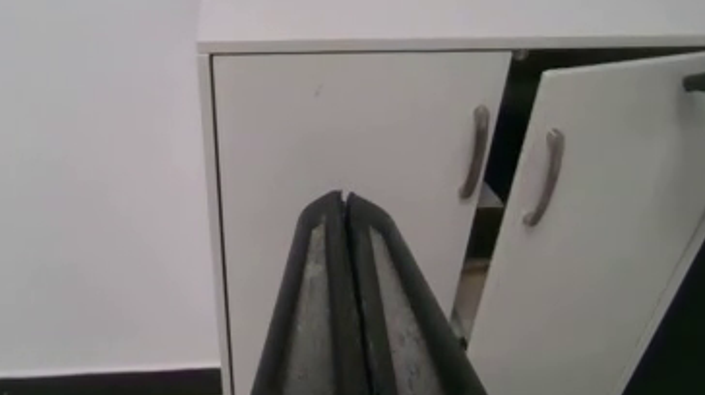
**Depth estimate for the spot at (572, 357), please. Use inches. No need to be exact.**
27 inches

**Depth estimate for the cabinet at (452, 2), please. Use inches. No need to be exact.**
20 inches

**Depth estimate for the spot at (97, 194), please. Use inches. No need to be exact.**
30 inches

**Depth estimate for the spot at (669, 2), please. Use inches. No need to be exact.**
22 inches

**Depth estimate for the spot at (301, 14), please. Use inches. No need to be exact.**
19 inches

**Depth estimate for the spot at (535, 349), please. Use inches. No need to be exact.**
27 inches

